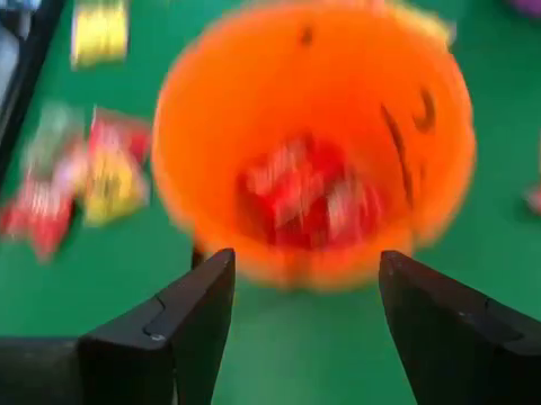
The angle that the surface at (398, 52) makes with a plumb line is 11°.
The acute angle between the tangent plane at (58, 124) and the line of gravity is 80°.
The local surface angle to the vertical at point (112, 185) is 68°.
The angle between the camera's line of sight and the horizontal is 68°.
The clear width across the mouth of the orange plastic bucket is 16.3 cm.
